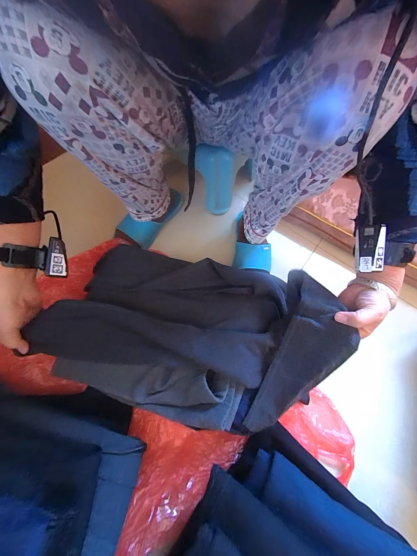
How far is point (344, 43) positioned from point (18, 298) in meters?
0.50

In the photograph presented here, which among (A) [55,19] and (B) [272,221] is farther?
(B) [272,221]

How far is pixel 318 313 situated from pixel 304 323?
26 millimetres

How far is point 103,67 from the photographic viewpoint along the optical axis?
0.641 feet

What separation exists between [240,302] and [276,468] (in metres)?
0.27

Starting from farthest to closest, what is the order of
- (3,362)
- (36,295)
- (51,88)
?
(3,362) > (36,295) > (51,88)

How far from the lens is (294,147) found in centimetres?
24.6

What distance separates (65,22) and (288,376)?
46.1 cm

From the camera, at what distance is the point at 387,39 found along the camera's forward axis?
0.515 ft

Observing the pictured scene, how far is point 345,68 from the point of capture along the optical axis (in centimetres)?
17.1

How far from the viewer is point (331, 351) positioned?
0.975ft

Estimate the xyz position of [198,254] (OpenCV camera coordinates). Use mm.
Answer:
(-29, -67, 594)

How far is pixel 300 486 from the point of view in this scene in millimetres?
315

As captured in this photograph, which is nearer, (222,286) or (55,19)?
(55,19)

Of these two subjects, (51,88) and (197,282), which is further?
(197,282)

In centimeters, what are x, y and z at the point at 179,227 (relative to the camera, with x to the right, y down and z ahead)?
(-8.4, -15.0, 59.9)

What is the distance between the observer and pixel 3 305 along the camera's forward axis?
314 millimetres

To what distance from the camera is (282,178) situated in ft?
0.98

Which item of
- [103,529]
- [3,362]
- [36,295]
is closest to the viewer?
[103,529]

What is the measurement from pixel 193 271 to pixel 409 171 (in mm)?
346

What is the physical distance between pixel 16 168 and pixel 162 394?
39.9 cm

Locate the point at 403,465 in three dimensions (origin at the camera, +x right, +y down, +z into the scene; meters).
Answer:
(0.399, 0.384, 0.416)

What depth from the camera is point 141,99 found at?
241 mm
